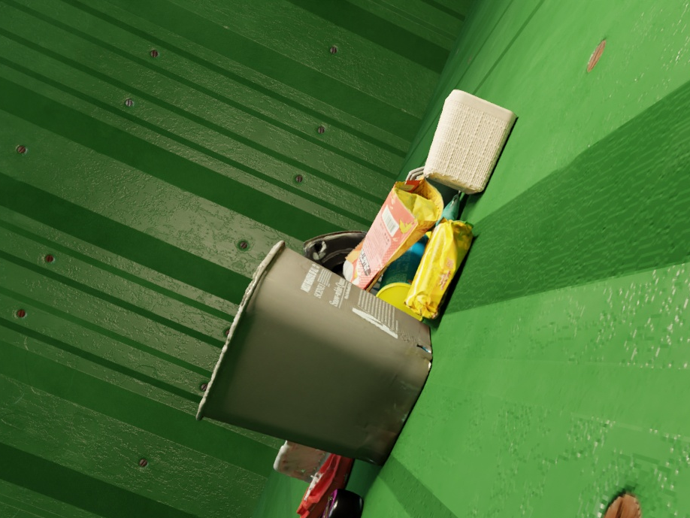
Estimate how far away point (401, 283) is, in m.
0.985
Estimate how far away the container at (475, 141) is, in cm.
92.2
